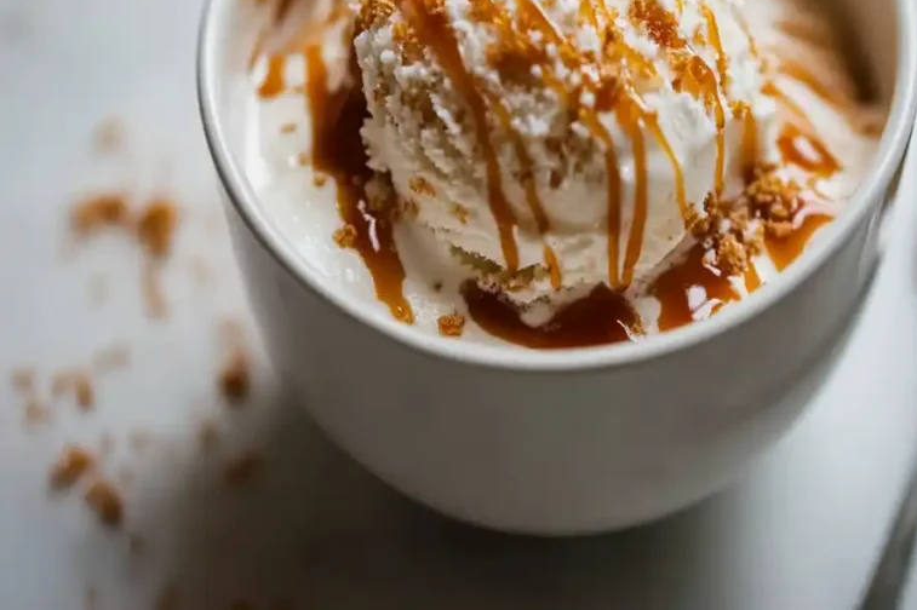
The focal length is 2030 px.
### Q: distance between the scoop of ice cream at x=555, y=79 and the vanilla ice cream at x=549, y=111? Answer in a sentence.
They're about 0.4 centimetres apart.

